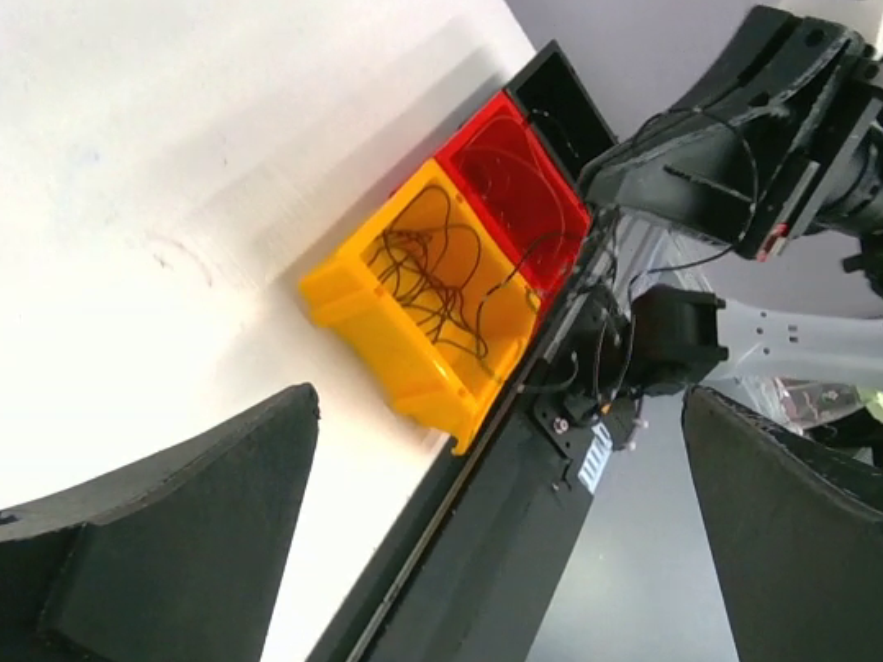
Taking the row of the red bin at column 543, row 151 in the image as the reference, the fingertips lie below it.
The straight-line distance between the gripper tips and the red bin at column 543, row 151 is 17 in.
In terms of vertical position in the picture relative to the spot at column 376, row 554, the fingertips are further up.
